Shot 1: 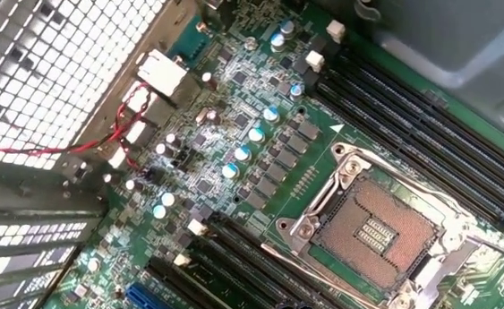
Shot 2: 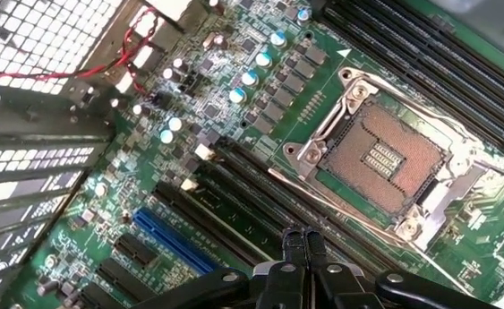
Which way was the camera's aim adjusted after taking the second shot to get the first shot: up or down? Up
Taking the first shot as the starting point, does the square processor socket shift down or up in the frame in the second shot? Up
